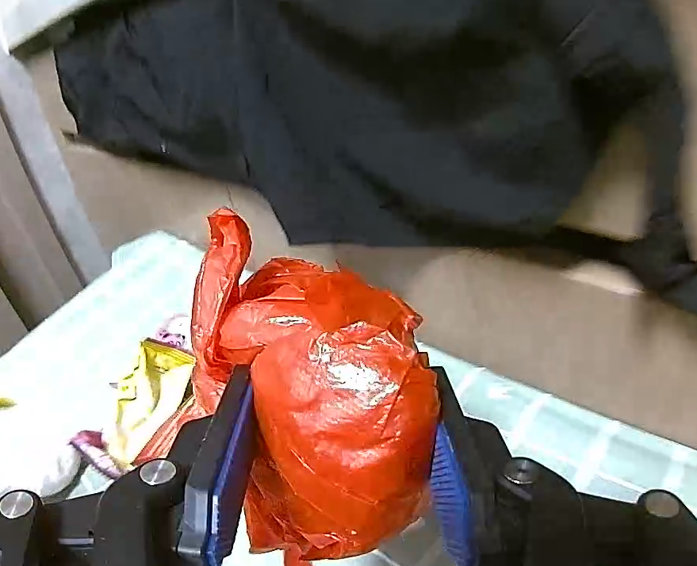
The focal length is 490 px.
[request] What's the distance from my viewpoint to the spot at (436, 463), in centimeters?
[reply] 10.0 centimeters
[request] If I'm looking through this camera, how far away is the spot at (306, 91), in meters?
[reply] 0.252 meters
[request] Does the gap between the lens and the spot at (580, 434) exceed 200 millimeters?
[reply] yep
